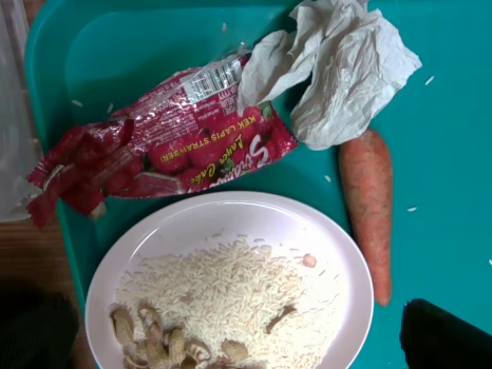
Query: Distance and direction, both horizontal and vertical, from the gripper's aim to the red wrapper?
Result: 3.4cm to the left, 1.3cm up.
Query: The red wrapper — how far ahead of the fingertips along the approach axis?
Result: 10.3cm.
Query: How far past the fingertips, in the pointing direction, is the white tissue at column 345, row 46?
Result: 7.9cm.
Query: What is the two-direction offset between the gripper axis and the white tissue?
Result: 4.4cm to the right, 6.4cm up.
Query: In gripper-forward terms, how far away is the carrot from the tips?
Result: 10.7cm.
Query: How far across, left or right, is the carrot from the jaws?
Result: 7.2cm to the right.
